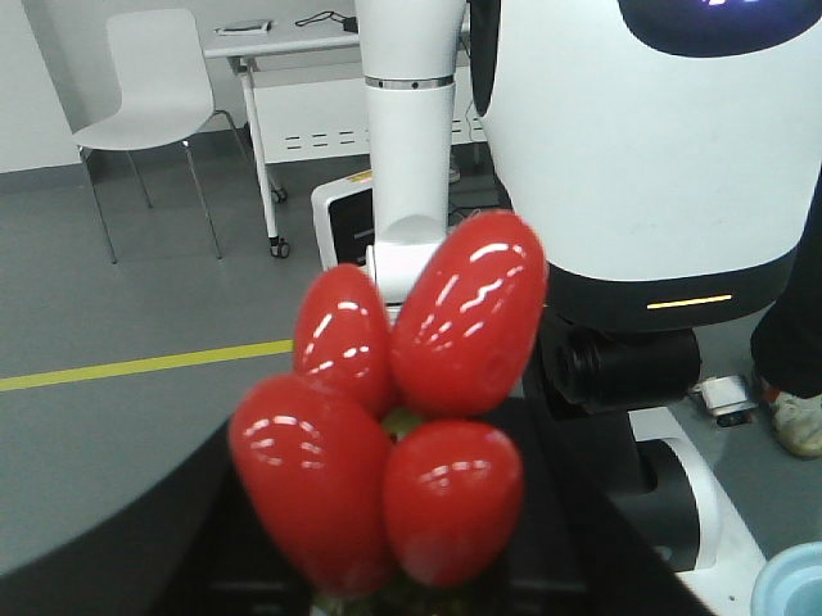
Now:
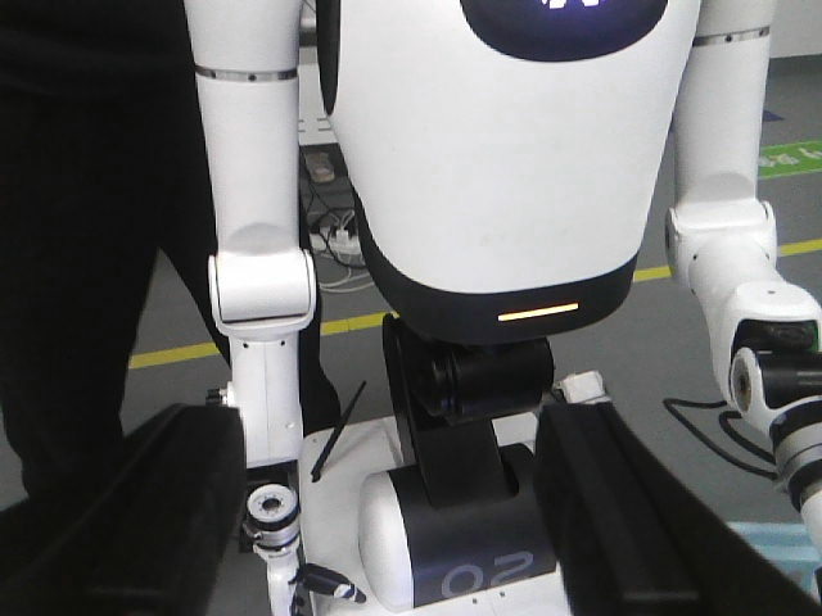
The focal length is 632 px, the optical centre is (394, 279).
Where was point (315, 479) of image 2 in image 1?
hidden
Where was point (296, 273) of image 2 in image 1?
hidden
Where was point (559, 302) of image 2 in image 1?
[712, 292]
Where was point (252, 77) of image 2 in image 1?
[415, 85]
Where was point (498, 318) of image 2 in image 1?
[648, 307]
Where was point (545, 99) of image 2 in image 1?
[702, 92]
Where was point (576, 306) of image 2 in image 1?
[729, 296]
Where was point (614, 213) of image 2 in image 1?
[773, 203]
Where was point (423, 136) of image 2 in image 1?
[576, 132]
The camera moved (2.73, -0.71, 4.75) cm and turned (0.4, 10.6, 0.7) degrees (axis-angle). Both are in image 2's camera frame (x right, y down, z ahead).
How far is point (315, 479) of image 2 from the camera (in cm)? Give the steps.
Match in image 1: hidden, so can't triangulate
Depth ≈ 107.4 cm
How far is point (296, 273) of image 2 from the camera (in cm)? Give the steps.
Match in image 1: hidden, so can't triangulate
Depth ≈ 60.6 cm
